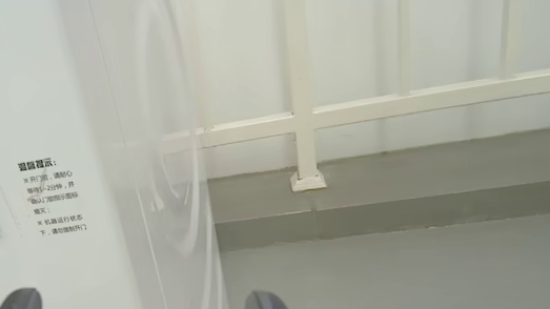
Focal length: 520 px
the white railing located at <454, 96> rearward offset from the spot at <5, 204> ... 39.4 inches.
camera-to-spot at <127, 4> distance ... 14.7 inches.
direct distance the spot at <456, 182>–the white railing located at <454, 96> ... 7.5 inches.
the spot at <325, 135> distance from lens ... 53.8 inches.
